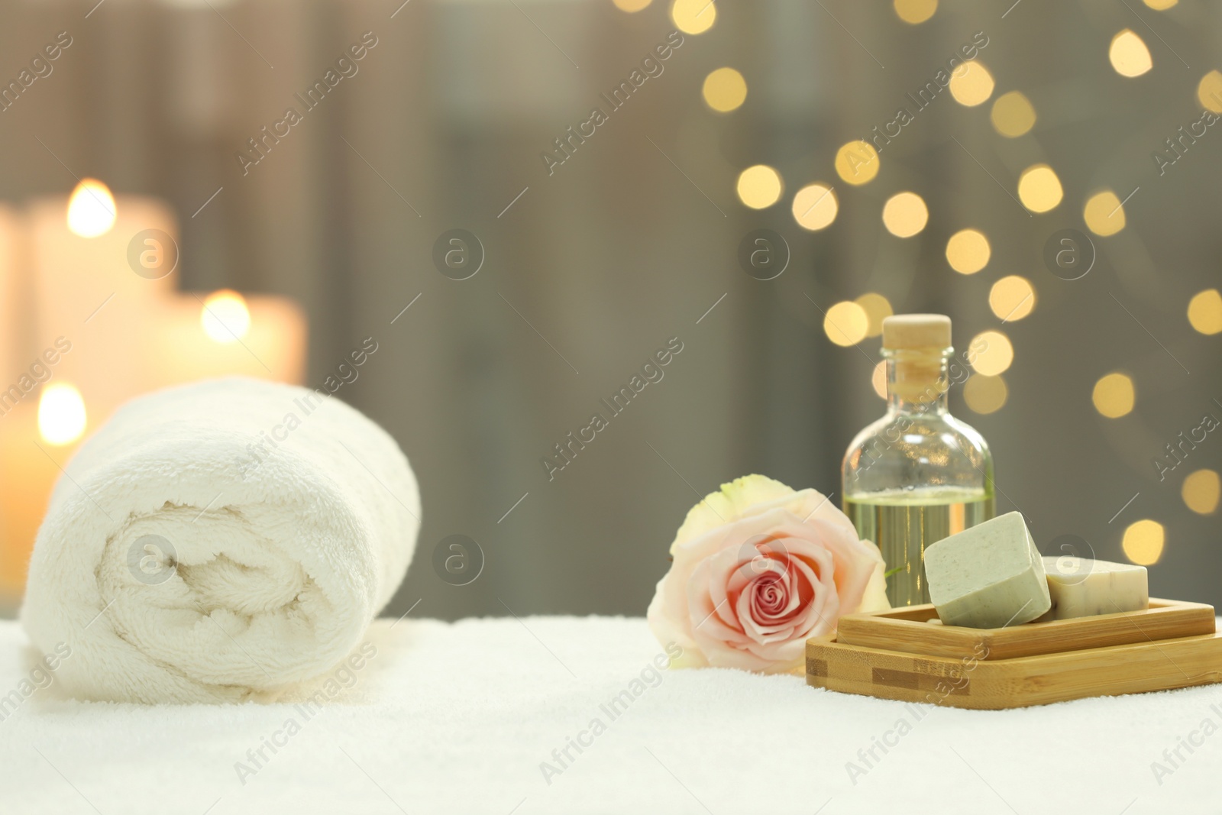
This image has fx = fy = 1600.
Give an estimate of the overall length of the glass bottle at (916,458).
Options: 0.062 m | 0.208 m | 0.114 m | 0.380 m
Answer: 0.114 m
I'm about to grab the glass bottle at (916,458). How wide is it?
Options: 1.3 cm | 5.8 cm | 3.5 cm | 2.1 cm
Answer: 5.8 cm
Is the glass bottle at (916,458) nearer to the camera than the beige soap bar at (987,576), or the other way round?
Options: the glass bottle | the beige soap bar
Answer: the beige soap bar
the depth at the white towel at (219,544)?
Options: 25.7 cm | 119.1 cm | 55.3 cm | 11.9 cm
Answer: 55.3 cm
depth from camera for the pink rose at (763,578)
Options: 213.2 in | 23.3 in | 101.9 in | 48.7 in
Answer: 23.3 in
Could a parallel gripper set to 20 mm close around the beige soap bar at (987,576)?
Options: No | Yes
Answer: No
